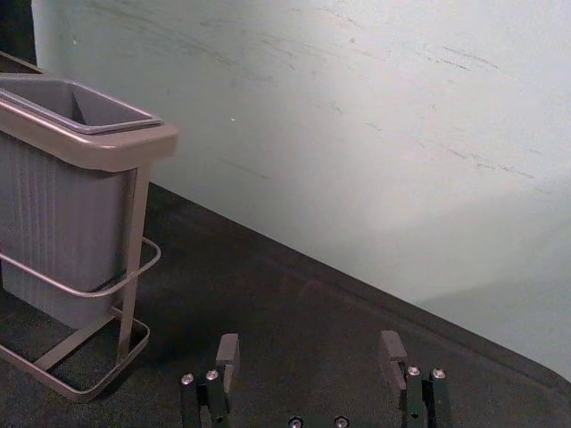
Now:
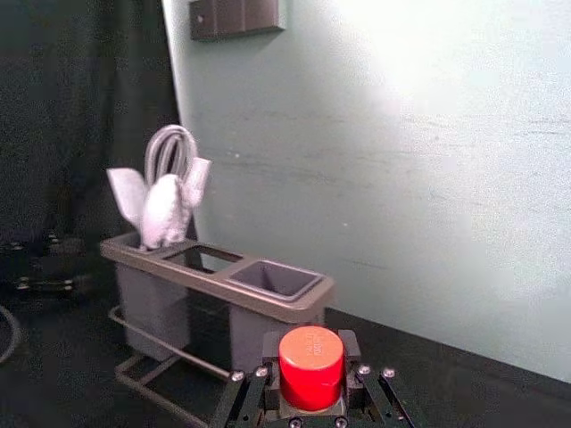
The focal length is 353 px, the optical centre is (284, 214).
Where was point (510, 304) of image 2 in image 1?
[374, 231]
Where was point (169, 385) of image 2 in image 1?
out of view
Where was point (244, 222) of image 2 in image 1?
[112, 92]
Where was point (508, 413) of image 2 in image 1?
[353, 326]
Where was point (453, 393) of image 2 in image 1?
[305, 304]
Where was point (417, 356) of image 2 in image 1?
[276, 263]
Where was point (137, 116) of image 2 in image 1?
out of view
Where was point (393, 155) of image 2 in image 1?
[302, 49]
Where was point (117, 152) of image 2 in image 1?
out of view
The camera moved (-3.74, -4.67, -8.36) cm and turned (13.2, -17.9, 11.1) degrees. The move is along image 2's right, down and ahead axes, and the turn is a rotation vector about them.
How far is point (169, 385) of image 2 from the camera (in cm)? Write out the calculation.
In image 1: out of view, so can't triangulate
Depth ≈ 38.3 cm
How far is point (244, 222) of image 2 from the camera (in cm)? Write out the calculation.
In image 1: (112, 92)
Lens distortion: small
Without the rotation = (112, 92) rotated by (-13.2, 17.9, -11.1) degrees = (228, 205)
Disparity in y = 205 - 222 = -17 px
Pixels from centre = 205 - 214 = -9 px
Depth = (focal length × move down - pixels from centre × move ahead) / disparity = (353 × (-4.67) - (-9) × (-8.36)) / (-17) = (-1648.51 - 75.24) / (-17) = -1723.75 / (-17) = 101.4 cm
